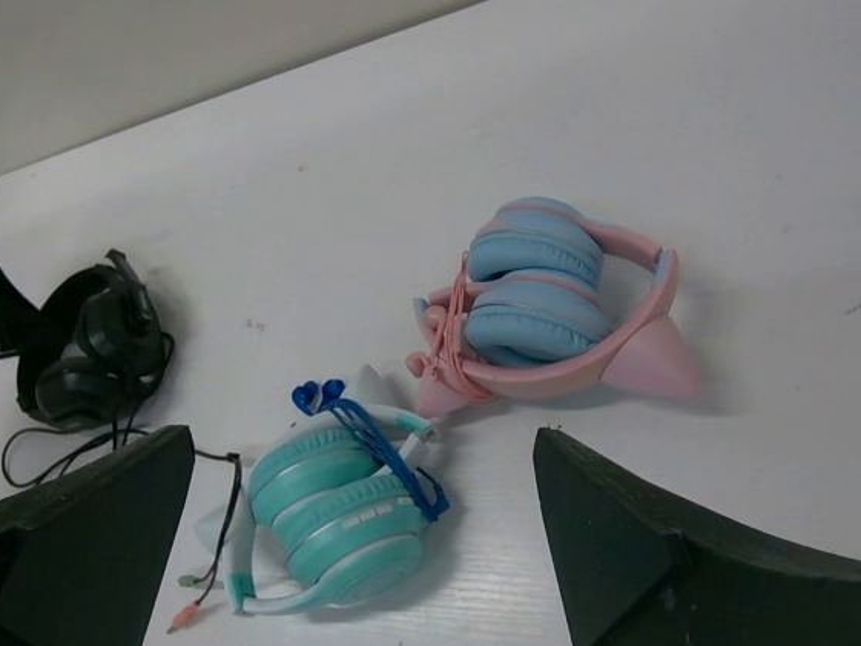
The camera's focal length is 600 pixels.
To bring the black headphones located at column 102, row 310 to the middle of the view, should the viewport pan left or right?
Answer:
left
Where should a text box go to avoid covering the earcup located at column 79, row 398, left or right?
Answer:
right
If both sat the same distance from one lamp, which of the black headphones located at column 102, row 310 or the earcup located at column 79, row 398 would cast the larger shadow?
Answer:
the black headphones
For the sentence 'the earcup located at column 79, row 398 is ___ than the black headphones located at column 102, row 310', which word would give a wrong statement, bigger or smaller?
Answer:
bigger
